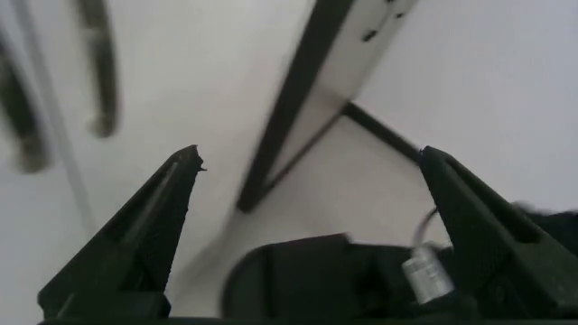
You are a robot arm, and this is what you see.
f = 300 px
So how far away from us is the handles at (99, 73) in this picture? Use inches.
about 7.8 in

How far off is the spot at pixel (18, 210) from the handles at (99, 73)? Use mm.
about 104 mm

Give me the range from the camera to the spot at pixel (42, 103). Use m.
about 0.174 m

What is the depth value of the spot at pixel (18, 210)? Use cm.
about 19.1 cm

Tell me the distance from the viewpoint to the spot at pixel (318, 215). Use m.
about 1.021 m

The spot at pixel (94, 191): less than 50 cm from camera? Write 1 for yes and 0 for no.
1

